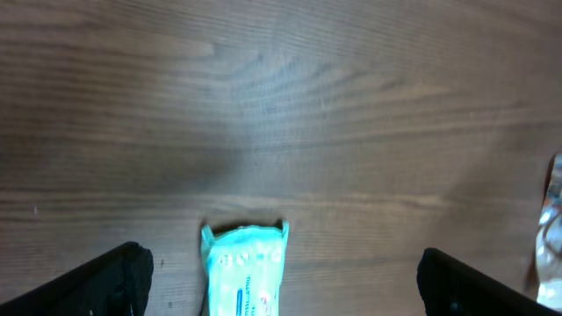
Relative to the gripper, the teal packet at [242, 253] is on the left.
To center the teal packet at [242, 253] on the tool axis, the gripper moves 33 mm left and 106 mm down.
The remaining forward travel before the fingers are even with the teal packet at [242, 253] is 110 mm.
